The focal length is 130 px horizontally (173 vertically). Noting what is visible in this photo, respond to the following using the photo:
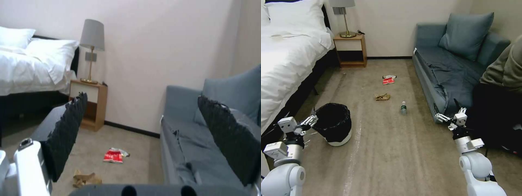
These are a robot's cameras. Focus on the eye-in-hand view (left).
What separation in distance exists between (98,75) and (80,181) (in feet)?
4.393

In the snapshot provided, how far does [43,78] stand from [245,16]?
2.269 metres

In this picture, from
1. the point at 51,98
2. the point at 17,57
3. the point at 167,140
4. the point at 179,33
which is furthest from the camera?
the point at 179,33

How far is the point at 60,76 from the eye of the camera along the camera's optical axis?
142.6cm

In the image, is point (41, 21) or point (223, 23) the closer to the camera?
point (223, 23)

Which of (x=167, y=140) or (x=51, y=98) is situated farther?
(x=51, y=98)

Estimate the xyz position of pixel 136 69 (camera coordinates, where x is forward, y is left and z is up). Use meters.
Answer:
(1.901, -0.083, 0.305)

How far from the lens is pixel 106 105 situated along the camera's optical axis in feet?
6.499

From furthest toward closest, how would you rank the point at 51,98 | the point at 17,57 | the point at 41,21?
the point at 41,21
the point at 51,98
the point at 17,57

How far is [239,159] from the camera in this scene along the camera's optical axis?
8.1cm

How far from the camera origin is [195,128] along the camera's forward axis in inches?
47.92

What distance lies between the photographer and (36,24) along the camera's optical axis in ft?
6.787

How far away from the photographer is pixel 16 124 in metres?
1.454

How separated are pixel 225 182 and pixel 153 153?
1004 mm

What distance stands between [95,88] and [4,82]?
2.757ft

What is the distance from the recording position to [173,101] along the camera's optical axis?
1.692 m

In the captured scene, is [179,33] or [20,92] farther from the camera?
[179,33]

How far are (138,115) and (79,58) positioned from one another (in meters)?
1.096

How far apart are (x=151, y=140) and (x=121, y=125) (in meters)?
0.473

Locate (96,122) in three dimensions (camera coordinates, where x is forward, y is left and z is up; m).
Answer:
(1.698, 0.435, -0.227)

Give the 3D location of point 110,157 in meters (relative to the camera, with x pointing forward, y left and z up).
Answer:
(1.178, 0.179, -0.394)

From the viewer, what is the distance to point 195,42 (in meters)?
1.743

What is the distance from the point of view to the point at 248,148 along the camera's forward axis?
2.95 inches
